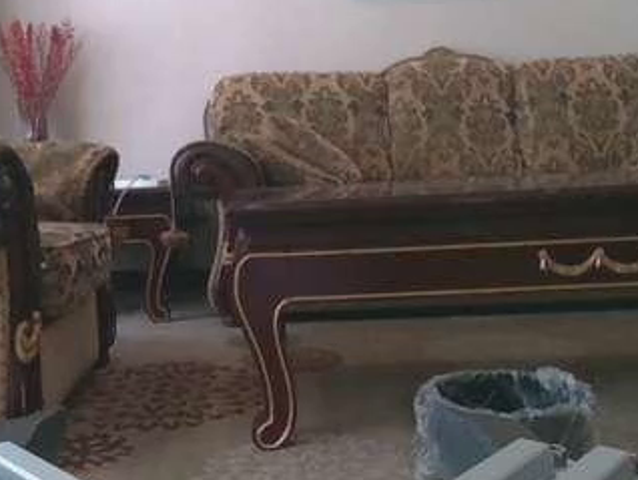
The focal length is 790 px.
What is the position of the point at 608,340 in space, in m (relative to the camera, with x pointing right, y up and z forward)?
(0.850, -0.299, 2.487)

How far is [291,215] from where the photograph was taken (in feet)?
5.12

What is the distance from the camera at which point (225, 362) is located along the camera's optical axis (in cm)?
232.0

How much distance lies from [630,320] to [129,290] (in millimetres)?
1975

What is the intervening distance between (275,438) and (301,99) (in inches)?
78.79

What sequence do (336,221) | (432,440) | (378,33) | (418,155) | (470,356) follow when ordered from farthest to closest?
(378,33) > (418,155) > (470,356) > (336,221) > (432,440)

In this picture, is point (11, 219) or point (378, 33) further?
point (378, 33)

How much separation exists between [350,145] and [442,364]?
4.384 ft

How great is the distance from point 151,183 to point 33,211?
1344 millimetres

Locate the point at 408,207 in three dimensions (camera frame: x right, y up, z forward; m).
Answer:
(0.168, 0.062, 1.578)

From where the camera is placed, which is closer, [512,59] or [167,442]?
[167,442]

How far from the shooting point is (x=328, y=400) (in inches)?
76.58

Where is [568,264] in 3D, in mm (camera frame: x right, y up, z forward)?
(485, -48, 1642)

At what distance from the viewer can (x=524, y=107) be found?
3445mm

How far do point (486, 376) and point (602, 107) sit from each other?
2475mm

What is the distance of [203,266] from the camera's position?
3.47m

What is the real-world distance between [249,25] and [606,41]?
159.9cm

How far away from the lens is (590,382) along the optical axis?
2.06 meters

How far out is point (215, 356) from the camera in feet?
7.88

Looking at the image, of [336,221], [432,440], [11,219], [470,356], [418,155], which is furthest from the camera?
[418,155]

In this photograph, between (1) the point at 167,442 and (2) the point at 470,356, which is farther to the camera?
(2) the point at 470,356

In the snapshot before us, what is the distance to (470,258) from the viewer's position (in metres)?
1.62

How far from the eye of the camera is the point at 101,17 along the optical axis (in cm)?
355.0
